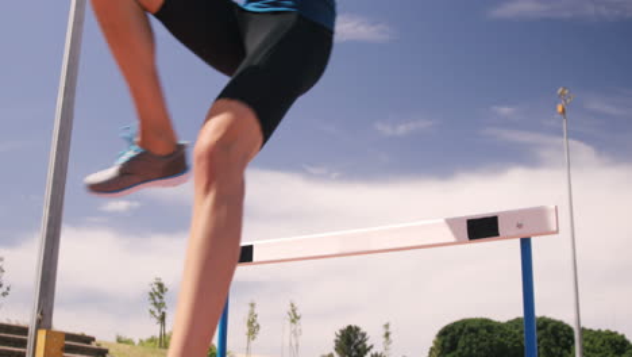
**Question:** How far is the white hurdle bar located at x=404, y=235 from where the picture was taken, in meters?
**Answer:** ~3.1 m

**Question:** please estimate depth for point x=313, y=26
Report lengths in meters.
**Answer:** ~1.7 m

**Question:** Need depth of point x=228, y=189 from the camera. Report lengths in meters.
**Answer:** ~1.5 m

